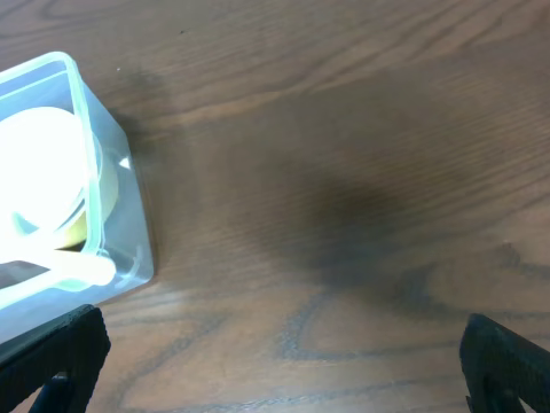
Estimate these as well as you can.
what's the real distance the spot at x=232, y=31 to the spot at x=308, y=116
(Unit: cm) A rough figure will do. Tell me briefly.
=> The spot at x=232, y=31 and the spot at x=308, y=116 are 14 centimetres apart.
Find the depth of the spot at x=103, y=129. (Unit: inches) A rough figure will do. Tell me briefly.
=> The spot at x=103, y=129 is at a depth of 13 inches.
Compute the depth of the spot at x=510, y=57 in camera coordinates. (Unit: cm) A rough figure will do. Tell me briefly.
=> The spot at x=510, y=57 sits 32 centimetres from the camera.
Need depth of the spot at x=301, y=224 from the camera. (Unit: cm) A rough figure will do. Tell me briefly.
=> The spot at x=301, y=224 lies at roughly 30 centimetres from the camera.
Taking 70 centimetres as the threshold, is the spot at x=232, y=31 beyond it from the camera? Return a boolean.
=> False
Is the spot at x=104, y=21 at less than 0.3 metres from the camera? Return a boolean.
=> False
